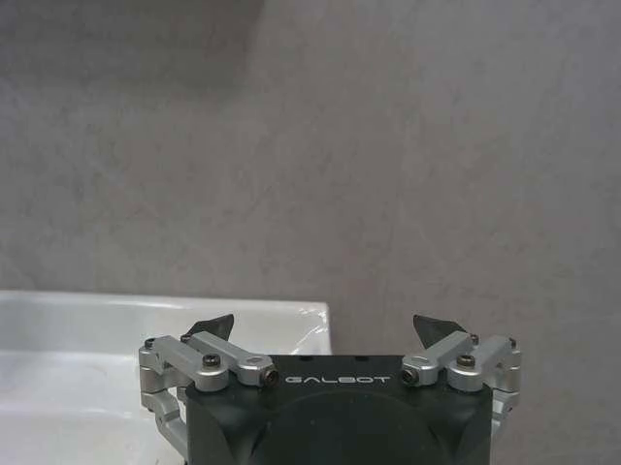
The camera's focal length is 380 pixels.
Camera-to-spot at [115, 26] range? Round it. 41cm
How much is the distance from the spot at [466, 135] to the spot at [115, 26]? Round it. 42cm
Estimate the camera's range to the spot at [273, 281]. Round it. 49cm
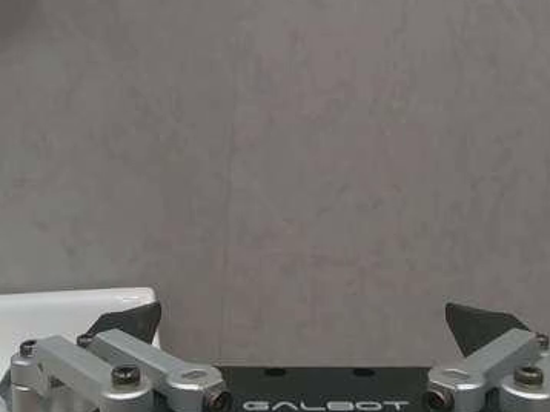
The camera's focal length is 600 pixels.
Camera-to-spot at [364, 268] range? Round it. 71cm
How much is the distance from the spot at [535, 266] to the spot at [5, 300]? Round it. 64cm
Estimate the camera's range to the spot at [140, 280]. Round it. 63cm
